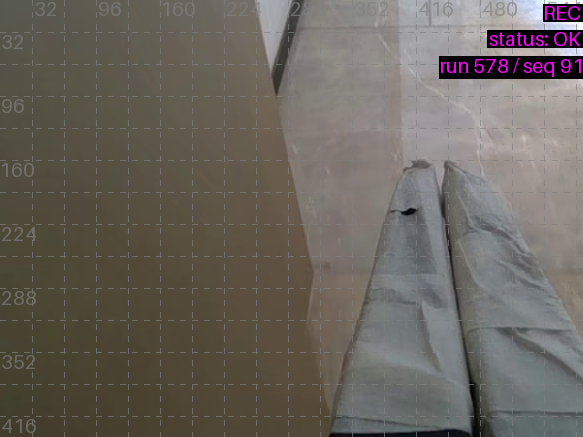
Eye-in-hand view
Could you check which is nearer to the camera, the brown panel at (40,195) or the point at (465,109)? The brown panel at (40,195).
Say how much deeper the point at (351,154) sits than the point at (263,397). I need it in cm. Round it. 69 cm.
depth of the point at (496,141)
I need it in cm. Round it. 115 cm.
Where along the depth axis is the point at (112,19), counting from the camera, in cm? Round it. 27 cm.
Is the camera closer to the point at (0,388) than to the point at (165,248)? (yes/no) Yes.
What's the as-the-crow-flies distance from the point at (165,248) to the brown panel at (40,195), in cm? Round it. 10 cm.
